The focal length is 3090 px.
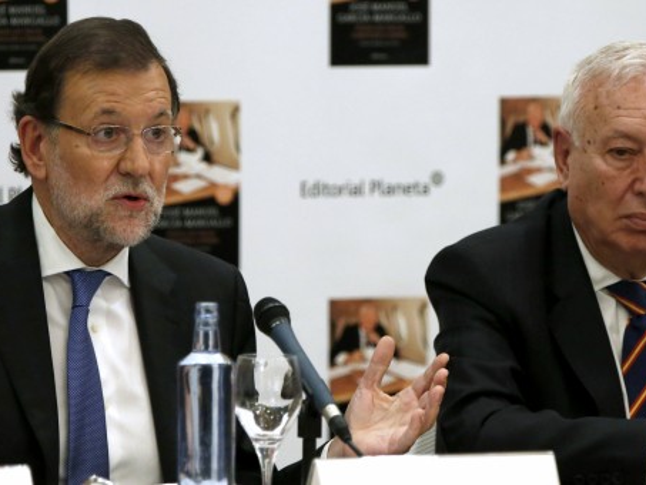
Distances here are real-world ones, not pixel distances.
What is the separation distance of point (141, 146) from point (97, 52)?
269 millimetres

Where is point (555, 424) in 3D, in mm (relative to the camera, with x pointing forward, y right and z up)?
(7148, 538, -421)

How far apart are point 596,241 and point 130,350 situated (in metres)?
1.29

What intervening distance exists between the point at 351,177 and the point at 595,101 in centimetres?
212

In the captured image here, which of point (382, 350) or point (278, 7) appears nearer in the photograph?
point (382, 350)

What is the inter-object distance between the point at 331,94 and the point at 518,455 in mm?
4539

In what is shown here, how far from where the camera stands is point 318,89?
9.88 m

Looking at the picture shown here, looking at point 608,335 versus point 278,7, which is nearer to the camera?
point 608,335

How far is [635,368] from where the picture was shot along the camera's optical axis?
7810 mm

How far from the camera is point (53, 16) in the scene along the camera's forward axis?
972 cm

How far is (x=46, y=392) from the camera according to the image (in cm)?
719

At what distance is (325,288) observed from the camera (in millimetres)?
9938

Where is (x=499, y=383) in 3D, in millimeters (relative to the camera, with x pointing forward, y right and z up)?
(7558, 433, -344)

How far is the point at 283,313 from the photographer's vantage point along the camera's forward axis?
6.02m

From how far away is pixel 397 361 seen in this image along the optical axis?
10.0 m

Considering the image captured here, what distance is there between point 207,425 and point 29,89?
241cm

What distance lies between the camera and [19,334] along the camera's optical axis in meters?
7.29

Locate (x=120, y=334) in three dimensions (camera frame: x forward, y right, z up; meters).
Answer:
(7.56, -0.50, -0.23)

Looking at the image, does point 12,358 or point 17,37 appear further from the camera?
point 17,37

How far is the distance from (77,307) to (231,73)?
2.53 metres

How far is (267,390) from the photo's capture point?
5738 mm
